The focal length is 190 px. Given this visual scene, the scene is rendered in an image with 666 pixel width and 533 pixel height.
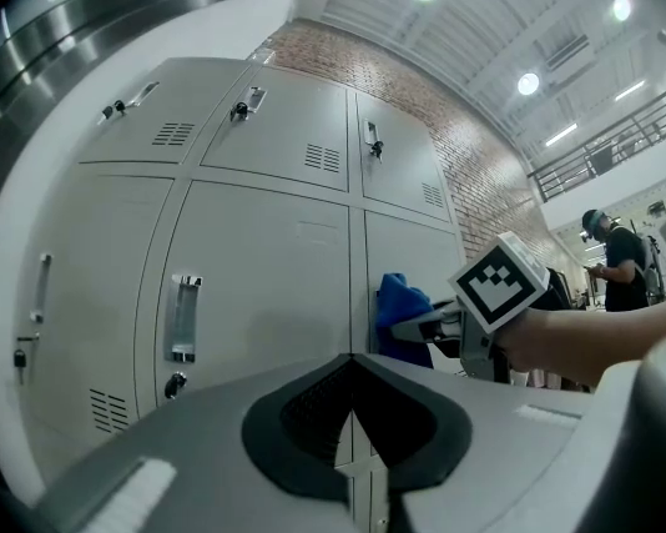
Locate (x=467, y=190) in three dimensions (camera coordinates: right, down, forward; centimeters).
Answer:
(138.8, -80.8, 160.3)

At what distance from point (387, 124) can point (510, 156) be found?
502.1cm

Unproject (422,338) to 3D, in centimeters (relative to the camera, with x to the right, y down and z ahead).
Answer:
(10.4, 8.7, 20.0)

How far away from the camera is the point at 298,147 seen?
32.9cm

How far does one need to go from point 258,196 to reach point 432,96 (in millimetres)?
3606

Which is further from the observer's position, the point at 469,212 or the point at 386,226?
the point at 469,212

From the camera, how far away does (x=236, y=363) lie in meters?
0.211

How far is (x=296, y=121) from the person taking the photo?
1.140 feet

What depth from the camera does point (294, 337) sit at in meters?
0.242

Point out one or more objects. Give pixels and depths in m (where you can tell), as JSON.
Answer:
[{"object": "cloth", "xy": [400, 312], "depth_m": 0.230}, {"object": "person", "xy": [612, 254]}]

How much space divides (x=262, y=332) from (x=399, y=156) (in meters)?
0.494

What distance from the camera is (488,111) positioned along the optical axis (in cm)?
267.5

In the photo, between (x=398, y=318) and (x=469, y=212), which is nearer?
(x=398, y=318)

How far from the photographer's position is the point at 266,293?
0.808ft

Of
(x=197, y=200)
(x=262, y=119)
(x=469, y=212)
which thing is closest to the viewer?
(x=197, y=200)

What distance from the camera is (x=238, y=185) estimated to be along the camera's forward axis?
273mm

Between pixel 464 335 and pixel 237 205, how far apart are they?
333 millimetres

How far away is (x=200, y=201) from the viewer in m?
0.247
